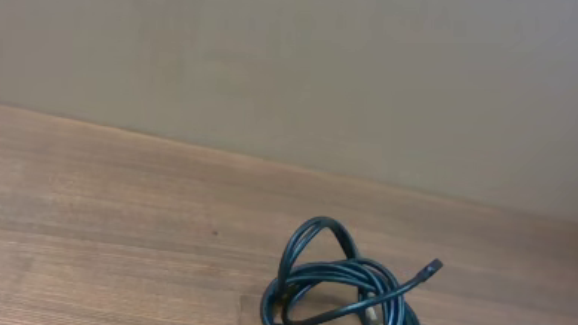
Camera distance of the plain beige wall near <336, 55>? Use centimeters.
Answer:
60.3
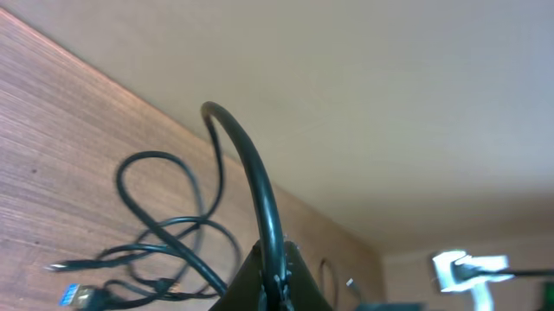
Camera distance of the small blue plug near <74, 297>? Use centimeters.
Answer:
33.9
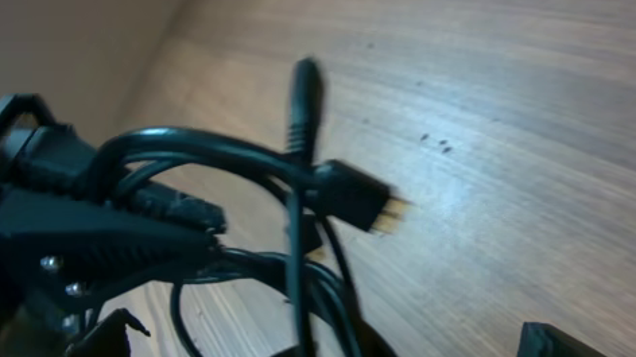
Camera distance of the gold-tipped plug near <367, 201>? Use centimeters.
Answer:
13.0
